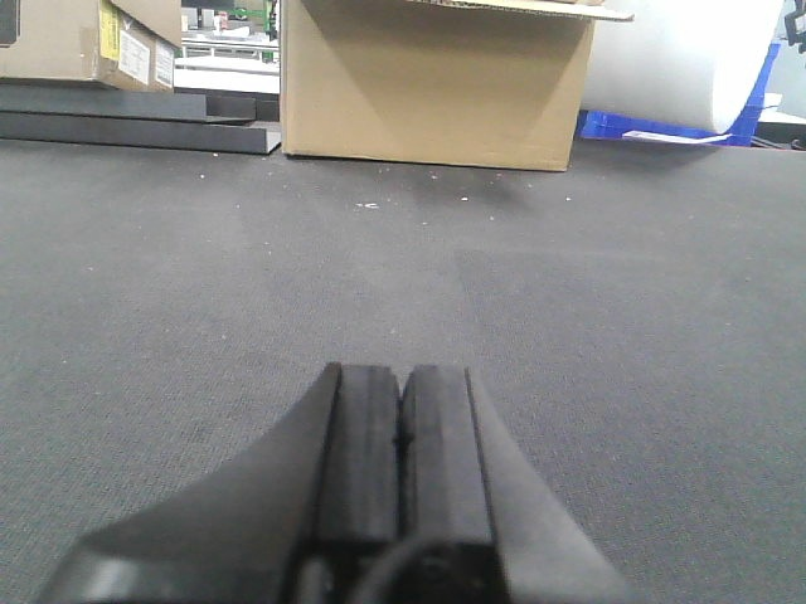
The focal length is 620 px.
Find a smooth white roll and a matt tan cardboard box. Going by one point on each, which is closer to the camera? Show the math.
Smooth white roll: at (684, 66), depth ≈ 102.0 cm
Matt tan cardboard box: at (469, 82), depth ≈ 90.9 cm
Depths: 90.9 < 102.0
Closer: matt tan cardboard box
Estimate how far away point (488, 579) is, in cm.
6.7
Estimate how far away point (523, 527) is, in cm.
7.1
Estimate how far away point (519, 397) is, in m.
0.37
